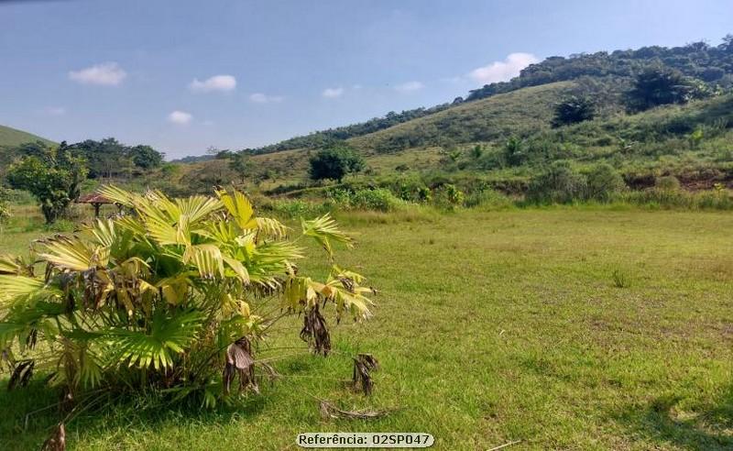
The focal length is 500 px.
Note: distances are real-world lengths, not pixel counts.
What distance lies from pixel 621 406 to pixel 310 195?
86.2 feet

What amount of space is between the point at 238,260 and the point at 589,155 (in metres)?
28.4

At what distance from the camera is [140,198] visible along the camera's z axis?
8.71 feet

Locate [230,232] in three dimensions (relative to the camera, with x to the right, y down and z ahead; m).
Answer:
(-0.73, 0.04, 2.65)

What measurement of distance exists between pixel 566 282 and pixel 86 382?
5.25 metres

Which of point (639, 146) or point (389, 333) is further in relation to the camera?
point (639, 146)

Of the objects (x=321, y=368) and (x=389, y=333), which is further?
(x=389, y=333)

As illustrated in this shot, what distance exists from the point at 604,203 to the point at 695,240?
7462 mm

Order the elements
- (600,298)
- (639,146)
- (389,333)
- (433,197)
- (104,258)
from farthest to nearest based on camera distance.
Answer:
(639,146)
(433,197)
(600,298)
(389,333)
(104,258)

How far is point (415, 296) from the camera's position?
5.66m

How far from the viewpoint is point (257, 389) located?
8.48 feet

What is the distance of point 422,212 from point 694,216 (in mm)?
7108

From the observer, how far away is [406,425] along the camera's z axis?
2590mm

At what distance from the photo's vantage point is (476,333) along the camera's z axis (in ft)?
13.8

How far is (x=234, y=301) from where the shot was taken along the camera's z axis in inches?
103

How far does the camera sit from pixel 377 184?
27156mm

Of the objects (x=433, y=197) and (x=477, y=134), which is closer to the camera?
(x=433, y=197)

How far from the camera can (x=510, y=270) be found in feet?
22.3

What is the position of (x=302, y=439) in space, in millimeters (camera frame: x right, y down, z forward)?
(-318, 1067, 2473)

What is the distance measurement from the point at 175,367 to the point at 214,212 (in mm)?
960

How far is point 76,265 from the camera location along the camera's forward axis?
2.20 meters

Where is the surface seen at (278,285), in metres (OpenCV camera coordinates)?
(-0.50, 0.34, 2.80)

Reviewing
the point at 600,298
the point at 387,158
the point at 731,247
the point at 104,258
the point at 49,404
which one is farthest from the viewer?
the point at 387,158
